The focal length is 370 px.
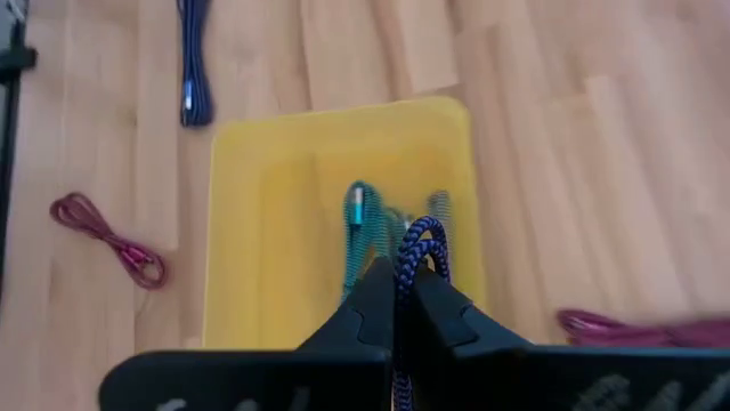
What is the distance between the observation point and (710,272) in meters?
0.258

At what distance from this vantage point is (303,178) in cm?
33.0

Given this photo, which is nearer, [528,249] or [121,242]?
[528,249]

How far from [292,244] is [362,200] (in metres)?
0.073

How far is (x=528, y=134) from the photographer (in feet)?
0.996

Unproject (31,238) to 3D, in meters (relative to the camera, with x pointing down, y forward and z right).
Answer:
(0.031, 0.377, -0.340)

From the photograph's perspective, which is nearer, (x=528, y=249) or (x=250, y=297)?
(x=528, y=249)

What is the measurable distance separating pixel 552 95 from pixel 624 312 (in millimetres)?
177

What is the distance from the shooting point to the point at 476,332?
6.4 cm

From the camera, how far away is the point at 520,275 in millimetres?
282

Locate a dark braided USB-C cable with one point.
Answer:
[418, 246]

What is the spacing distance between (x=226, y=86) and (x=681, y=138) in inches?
15.64

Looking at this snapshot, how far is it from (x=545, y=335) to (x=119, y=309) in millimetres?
366

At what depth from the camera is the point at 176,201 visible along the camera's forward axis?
35.3 centimetres

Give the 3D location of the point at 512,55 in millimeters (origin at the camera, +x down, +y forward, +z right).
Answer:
(-133, 321, 132)

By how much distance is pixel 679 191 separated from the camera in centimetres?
27.3

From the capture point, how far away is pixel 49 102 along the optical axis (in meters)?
0.415
